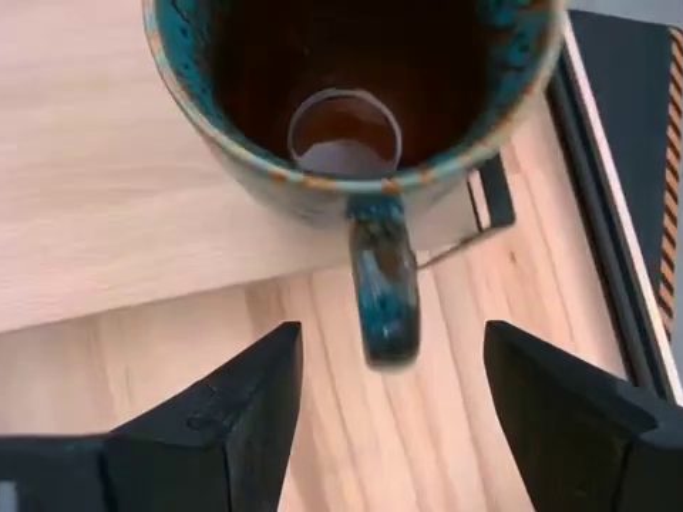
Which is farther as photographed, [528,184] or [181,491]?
[528,184]

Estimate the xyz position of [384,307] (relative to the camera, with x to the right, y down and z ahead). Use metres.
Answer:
(0.010, 0.012, 0.108)

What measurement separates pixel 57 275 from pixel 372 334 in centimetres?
17.6

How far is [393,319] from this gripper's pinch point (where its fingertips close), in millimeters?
5

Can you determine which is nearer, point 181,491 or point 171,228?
point 181,491

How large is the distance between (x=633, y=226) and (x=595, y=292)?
59 mm

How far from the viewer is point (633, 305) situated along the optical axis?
0.344 meters

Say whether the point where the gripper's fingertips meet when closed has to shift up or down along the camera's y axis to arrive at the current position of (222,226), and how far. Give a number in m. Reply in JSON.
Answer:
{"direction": "up", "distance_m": 0.033}

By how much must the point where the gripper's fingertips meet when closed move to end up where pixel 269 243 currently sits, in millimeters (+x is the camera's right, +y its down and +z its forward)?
(-48, -25, 112)

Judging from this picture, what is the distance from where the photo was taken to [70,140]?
22.6 centimetres

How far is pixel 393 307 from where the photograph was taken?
10.8 centimetres

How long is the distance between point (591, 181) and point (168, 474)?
0.387 m

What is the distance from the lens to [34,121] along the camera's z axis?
22.6 centimetres

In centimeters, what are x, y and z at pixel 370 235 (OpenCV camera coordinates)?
(0.7, -0.5, 11.0)

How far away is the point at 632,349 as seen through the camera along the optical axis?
1.137ft

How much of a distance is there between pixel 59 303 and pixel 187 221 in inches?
2.72

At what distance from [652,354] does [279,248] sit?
0.300 metres

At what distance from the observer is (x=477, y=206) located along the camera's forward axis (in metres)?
0.225

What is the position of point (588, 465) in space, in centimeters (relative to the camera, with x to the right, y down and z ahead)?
(3.7, 3.1, 6.7)

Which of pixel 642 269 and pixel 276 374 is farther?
pixel 642 269

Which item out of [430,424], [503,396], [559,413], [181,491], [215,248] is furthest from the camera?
[430,424]

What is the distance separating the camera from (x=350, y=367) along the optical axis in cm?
35.2

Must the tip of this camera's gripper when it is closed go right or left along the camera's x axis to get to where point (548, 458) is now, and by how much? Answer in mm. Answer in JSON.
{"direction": "right", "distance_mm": 22}

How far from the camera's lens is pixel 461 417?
13.72 inches

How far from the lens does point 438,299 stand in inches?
14.23

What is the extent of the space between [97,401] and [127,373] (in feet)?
0.095

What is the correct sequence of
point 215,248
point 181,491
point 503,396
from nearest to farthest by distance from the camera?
point 181,491 → point 503,396 → point 215,248
